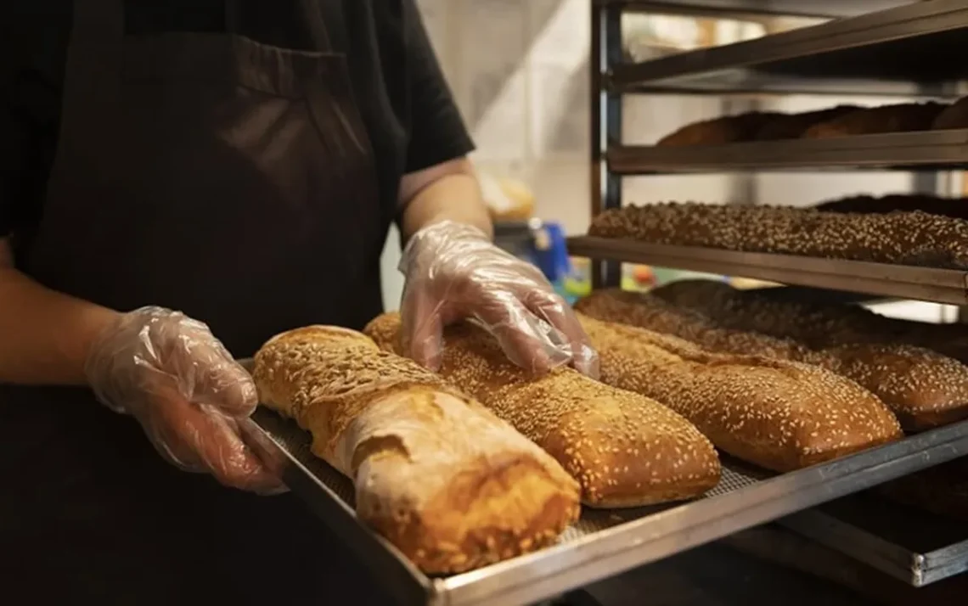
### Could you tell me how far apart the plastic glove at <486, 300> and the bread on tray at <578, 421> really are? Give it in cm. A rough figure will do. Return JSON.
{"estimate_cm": 19}

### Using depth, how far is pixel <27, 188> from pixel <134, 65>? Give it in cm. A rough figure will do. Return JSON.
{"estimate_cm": 14}

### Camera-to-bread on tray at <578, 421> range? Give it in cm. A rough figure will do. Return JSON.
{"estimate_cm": 107}

